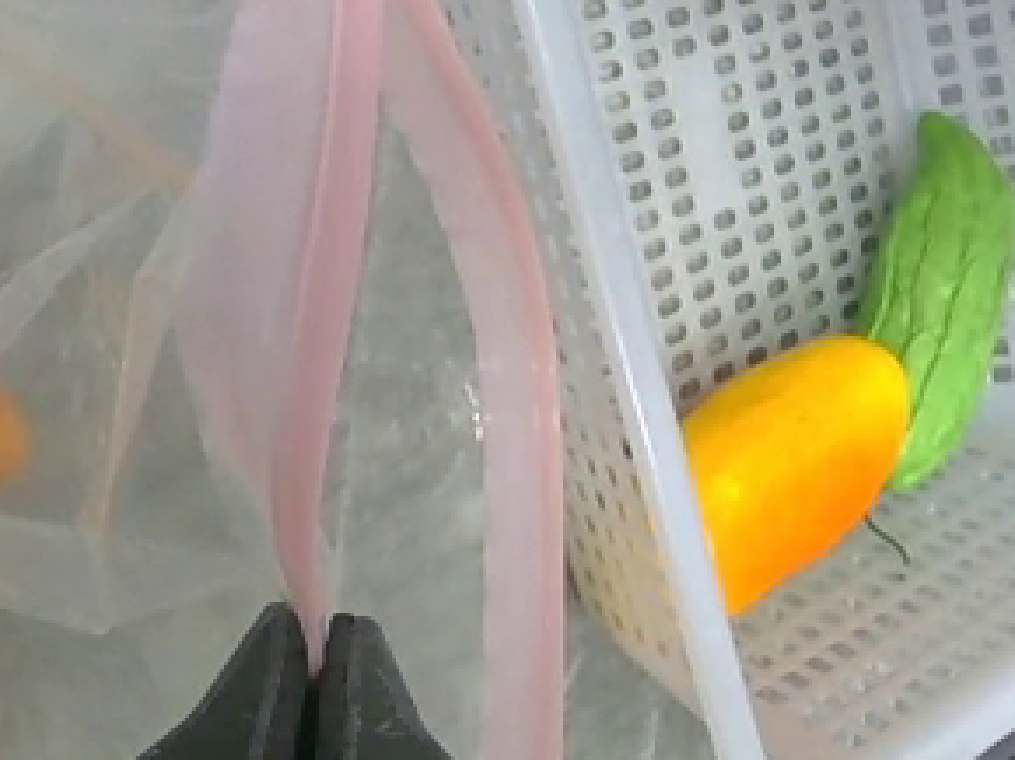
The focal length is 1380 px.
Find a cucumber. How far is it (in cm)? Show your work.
Position in the image: (936, 295)
Endpoints: (866, 287), (1001, 323)
Size in pixels = sqrt((1001 - 866)^2 + (323 - 287)^2) = 140 px
Actual size ≈ 4.5 cm
Distance from the camera = focal length * actual size / size in pixels = 1380 * 4.5 / 140 = 44.4 cm
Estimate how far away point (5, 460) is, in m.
0.332
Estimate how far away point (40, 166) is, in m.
0.339
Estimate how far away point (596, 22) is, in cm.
41.6
